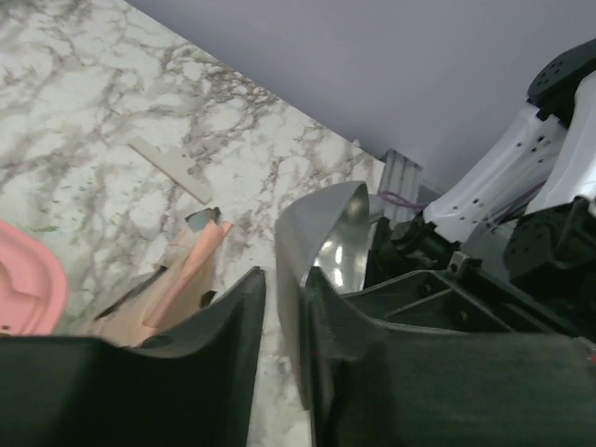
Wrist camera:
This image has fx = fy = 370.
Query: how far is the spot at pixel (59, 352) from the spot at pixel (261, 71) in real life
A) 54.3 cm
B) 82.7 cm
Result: B
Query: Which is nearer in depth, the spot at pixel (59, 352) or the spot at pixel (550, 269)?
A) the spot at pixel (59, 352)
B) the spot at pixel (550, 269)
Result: A
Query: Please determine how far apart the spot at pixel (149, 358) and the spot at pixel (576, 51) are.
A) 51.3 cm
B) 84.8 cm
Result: A
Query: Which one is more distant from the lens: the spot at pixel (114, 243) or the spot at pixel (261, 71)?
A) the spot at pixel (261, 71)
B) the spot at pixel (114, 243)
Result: A
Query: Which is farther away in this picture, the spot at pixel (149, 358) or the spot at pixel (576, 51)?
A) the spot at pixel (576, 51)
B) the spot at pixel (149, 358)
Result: A
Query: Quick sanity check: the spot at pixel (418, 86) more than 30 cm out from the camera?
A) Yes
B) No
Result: A
